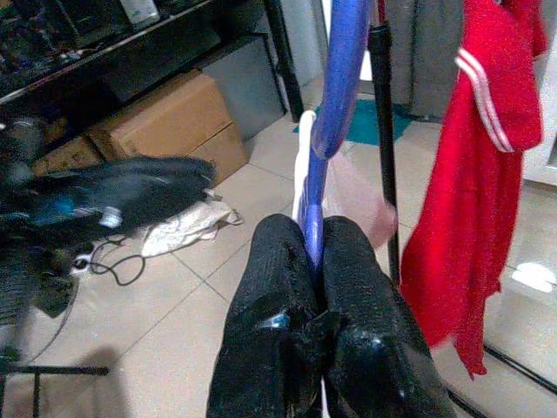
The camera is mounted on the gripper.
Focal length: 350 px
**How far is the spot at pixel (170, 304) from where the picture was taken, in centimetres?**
about 109.1 centimetres

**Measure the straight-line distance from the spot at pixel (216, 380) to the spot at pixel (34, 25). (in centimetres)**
about 140.1 centimetres

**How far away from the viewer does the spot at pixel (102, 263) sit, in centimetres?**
about 132.0 centimetres

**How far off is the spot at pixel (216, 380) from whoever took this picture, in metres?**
about 0.057 metres

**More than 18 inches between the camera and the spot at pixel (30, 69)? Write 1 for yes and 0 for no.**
1

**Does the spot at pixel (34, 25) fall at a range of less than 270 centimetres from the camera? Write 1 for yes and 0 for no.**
1

